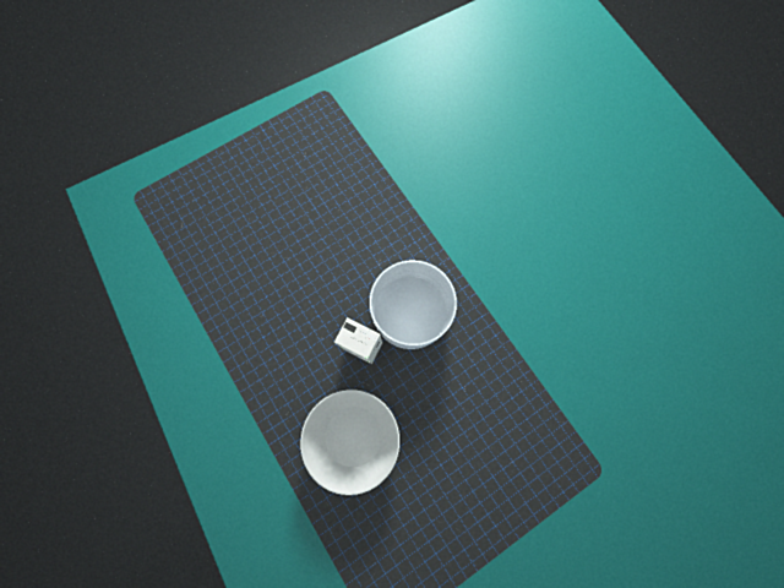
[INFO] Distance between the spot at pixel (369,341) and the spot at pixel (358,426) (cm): 13.8
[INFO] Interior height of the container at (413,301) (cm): 6.4
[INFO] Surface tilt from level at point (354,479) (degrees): 60
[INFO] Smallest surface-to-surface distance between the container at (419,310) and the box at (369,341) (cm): 0.6
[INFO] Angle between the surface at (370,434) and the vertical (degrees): 90
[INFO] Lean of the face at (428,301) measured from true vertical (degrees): 90
